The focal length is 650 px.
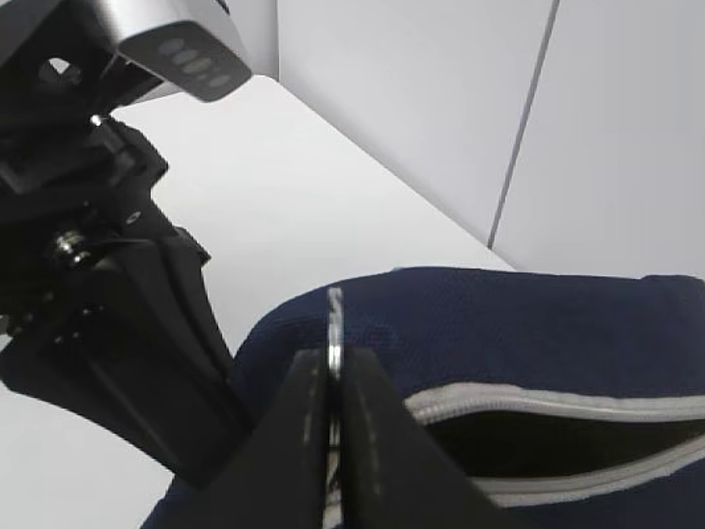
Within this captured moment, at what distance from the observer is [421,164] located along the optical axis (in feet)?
2.122

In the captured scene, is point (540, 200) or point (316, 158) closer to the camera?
point (540, 200)

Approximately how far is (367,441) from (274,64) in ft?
2.694

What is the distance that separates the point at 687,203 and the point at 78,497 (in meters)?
0.423

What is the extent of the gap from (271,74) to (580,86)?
0.494 m

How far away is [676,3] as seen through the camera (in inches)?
15.06

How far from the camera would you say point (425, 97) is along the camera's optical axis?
1.990 feet

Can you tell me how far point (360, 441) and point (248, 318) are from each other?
0.440 metres

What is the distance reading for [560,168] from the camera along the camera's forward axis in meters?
0.496

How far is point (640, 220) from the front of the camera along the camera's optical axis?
0.453 meters

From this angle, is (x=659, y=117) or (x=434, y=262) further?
(x=434, y=262)

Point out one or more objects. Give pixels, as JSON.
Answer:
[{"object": "zipper", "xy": [586, 486]}]

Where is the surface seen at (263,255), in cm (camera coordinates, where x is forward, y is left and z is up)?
(57.7, 7.9, 0.8)

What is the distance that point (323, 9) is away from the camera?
2.319 ft

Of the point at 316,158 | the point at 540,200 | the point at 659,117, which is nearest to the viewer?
the point at 659,117

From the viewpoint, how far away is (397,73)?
63.0 cm

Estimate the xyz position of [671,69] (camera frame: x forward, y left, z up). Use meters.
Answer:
(0.398, -0.193, 0.118)

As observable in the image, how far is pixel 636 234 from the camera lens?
0.459 m
